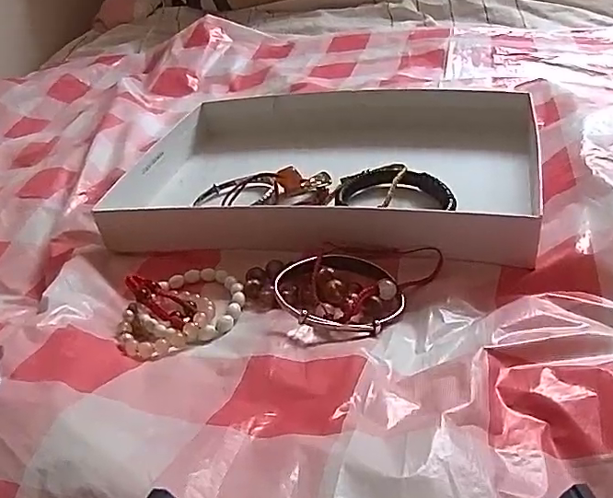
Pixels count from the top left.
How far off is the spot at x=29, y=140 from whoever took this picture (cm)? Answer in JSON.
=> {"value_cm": 68}
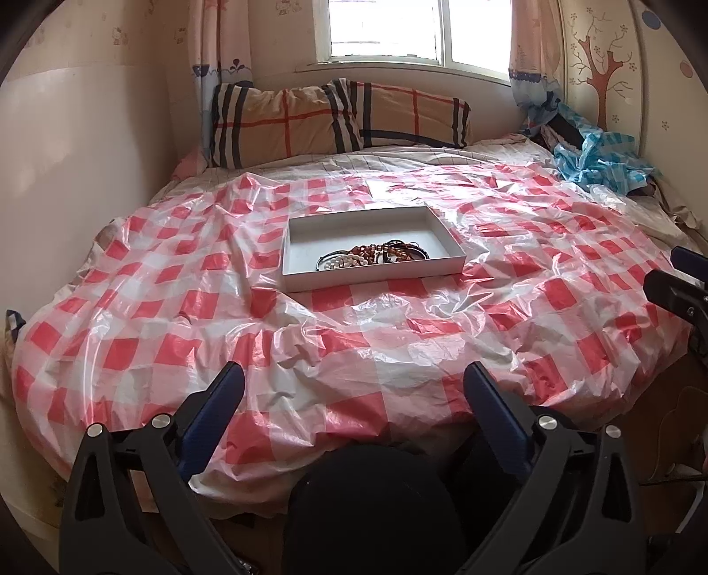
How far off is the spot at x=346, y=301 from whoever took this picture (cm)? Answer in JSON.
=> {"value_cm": 38}
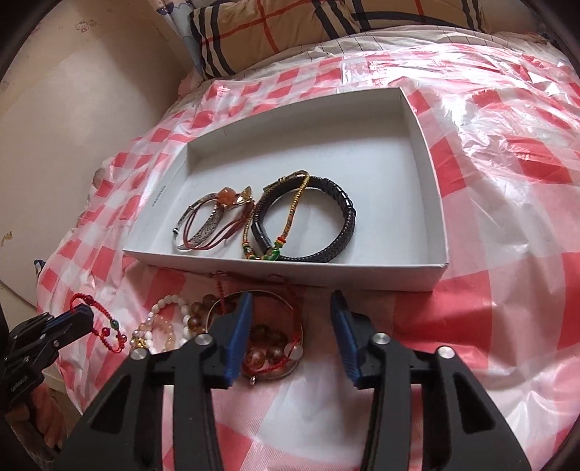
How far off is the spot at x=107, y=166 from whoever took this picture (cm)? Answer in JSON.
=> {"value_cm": 50}
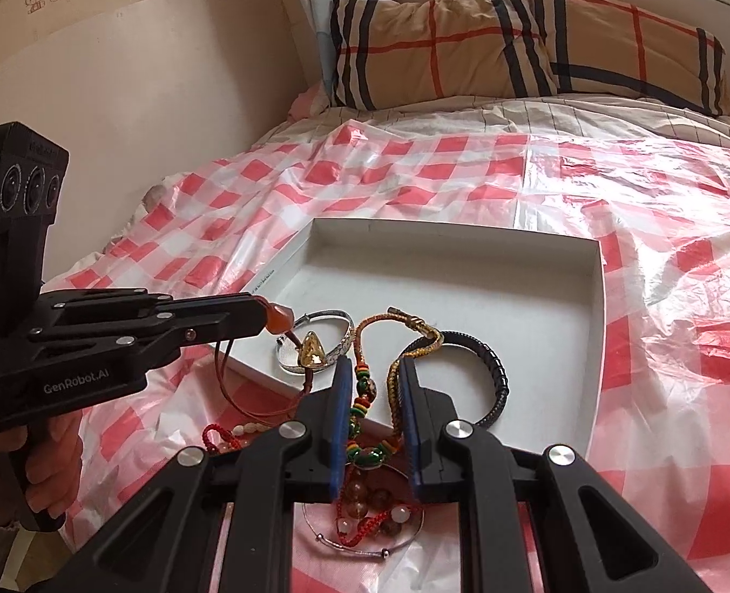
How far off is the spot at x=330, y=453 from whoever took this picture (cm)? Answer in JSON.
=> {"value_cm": 7}
